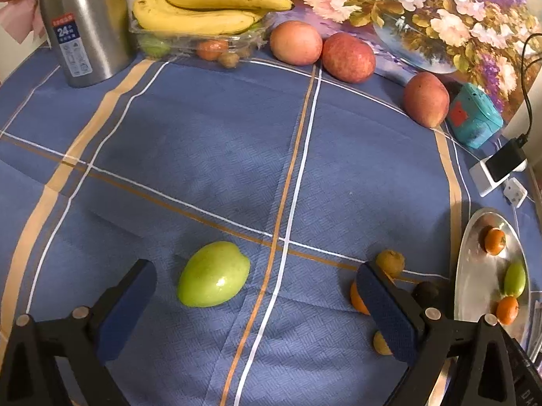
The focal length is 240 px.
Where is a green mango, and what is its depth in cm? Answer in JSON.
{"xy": [216, 273], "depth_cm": 14.4}
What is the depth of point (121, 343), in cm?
6.4
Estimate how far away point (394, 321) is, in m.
0.068
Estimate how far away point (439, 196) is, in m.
0.224
